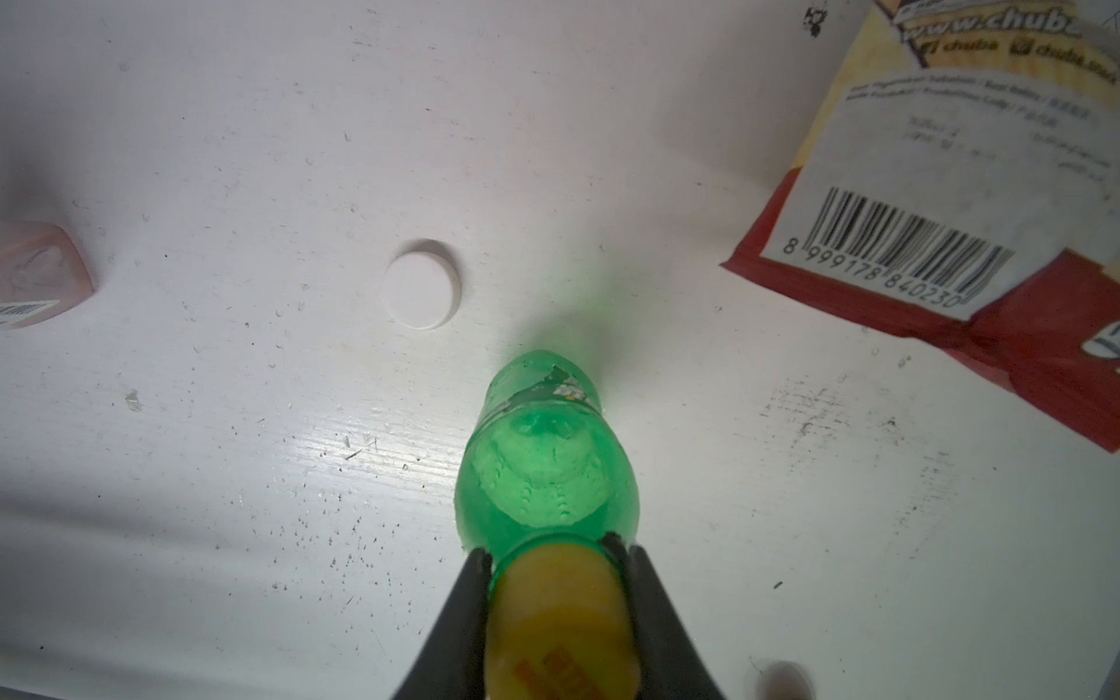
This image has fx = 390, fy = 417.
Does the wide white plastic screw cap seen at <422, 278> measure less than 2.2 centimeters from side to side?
no
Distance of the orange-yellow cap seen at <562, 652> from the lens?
The camera is 6.8 centimeters from the orange-yellow cap seen at <562, 652>.
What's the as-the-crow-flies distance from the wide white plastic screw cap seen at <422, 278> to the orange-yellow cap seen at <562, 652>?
17.8 centimeters
